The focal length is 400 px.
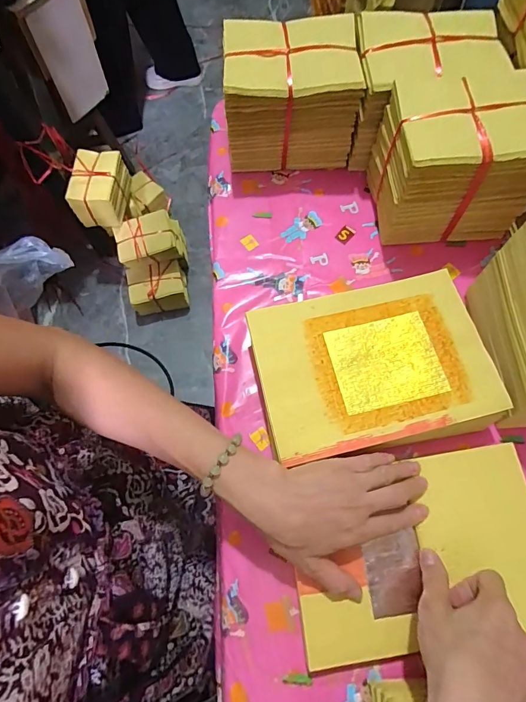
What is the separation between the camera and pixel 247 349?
464mm

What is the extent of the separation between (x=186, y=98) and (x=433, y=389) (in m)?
1.654

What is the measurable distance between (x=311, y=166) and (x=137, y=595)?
21.92 inches

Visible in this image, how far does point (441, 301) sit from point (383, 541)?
249mm

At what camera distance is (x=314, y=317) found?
42.5cm

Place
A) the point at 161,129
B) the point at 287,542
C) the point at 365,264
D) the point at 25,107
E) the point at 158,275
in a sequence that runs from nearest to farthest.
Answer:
1. the point at 287,542
2. the point at 365,264
3. the point at 25,107
4. the point at 158,275
5. the point at 161,129

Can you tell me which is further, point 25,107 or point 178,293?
point 178,293

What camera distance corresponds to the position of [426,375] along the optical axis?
1.337 feet

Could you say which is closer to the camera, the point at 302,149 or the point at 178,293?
the point at 302,149

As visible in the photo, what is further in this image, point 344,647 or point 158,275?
point 158,275

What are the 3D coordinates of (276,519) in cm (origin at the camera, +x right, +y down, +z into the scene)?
(1.1, 13.4, 33.1)

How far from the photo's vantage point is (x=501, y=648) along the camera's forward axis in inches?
11.53

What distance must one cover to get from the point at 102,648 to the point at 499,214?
0.622 meters

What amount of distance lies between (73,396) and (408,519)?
317 millimetres

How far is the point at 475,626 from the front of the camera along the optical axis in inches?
11.70

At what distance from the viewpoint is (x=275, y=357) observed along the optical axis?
1.350 feet

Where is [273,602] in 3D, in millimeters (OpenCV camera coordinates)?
(11, 235, 395)

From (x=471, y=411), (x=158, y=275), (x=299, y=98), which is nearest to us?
(x=471, y=411)

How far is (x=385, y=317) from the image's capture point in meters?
0.428

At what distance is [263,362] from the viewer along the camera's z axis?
412 mm

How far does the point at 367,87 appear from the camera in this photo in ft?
1.405

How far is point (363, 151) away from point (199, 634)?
25.33 inches

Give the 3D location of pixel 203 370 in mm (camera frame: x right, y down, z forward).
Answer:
(-185, 56, 1256)
